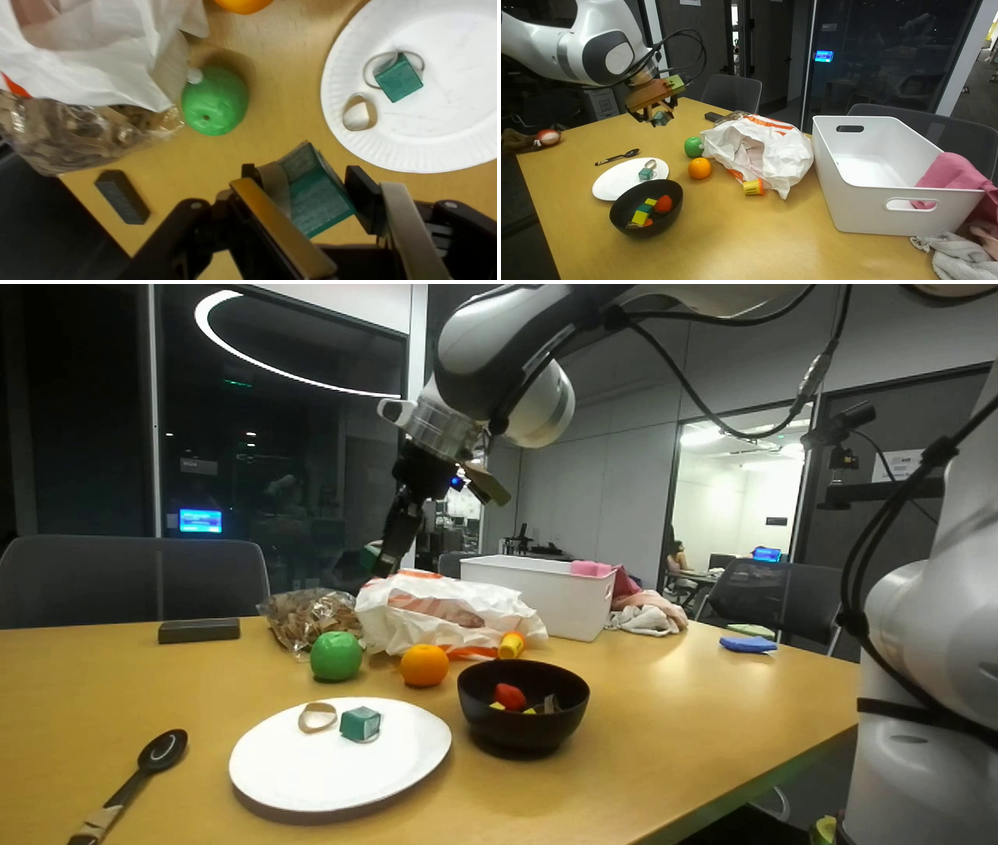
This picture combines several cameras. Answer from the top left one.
real length of the dark bar located at (122, 197)?
Options: 77 mm | 138 mm
Answer: 138 mm
What gripper opening do I need for the dark bar located at (122, 197)?
Options: 24 mm | 61 mm | 38 mm
Answer: 61 mm
Give the depth of the green fruit located at (215, 102) relative to the camera.
Options: 320 mm | 156 mm | 76 mm
Answer: 320 mm
Report the point-to-point distance between the green fruit located at (215, 102) and the plate located at (446, 144).
Options: 189 mm | 276 mm
Answer: 276 mm
Out of the plate located at (446, 144) and the green block located at (322, 206), which is closer in?
Options: the plate | the green block
Answer: the green block
If I drew a straight line from the dark bar located at (122, 197) to the green block located at (322, 206), how long would it be?
Options: 262 mm | 136 mm | 505 mm
Answer: 505 mm
